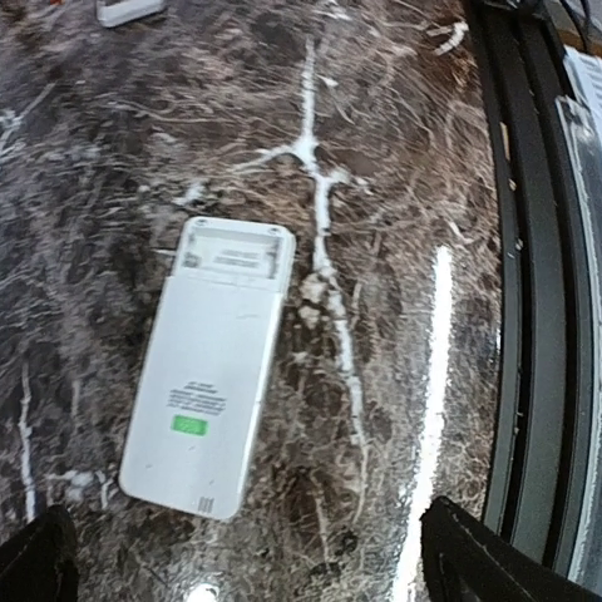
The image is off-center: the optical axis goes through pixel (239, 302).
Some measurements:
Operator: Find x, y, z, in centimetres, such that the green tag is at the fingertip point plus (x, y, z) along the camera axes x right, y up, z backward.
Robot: (-2.6, 0.2, -8.4)
